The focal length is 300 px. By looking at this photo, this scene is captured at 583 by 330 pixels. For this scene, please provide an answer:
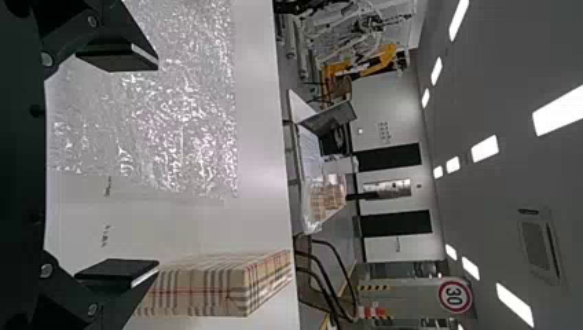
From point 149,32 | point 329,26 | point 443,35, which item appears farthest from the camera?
point 443,35

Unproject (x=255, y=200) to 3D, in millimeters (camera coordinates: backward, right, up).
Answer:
(-496, -68, -60)

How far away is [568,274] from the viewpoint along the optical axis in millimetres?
3052

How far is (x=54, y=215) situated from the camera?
7.59 inches

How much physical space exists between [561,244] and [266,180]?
389.2cm

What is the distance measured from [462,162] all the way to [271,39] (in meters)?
6.800

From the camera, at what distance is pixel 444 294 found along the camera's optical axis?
4328mm

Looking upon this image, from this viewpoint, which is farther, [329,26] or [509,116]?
[329,26]

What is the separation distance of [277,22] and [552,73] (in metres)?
2.924

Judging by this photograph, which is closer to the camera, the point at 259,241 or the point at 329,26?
the point at 259,241

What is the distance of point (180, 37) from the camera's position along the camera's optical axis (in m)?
0.322

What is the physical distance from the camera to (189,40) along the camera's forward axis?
0.335 meters

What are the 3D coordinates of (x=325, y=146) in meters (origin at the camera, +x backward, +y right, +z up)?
(-1.797, 0.173, 0.103)

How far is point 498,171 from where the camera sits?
455.6 cm

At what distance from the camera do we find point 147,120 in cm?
25.8

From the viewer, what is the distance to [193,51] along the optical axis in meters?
0.338

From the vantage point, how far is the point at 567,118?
2693mm

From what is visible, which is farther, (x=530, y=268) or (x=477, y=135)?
(x=477, y=135)

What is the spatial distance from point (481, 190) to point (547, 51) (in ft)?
10.107

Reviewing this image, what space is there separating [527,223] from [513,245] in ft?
2.558

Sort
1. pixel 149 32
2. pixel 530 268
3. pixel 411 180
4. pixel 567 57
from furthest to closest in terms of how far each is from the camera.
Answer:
pixel 411 180 → pixel 530 268 → pixel 567 57 → pixel 149 32

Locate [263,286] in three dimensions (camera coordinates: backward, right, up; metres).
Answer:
(-0.226, -0.025, -0.093)

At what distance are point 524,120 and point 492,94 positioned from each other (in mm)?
1024
